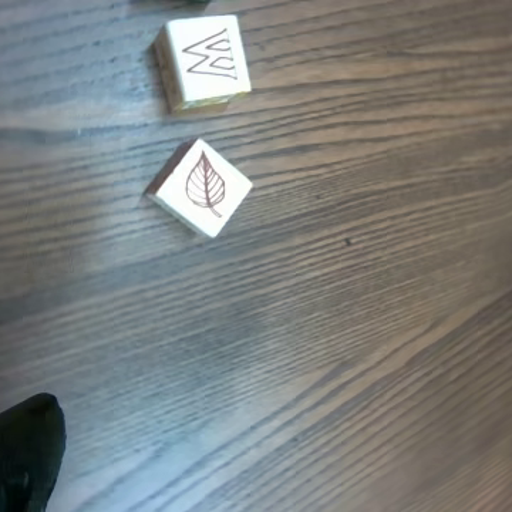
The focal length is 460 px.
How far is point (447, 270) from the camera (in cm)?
29.3
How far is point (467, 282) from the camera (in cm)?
30.2
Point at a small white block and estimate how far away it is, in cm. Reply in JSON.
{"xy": [199, 189], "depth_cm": 18.8}
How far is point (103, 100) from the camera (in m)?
0.195
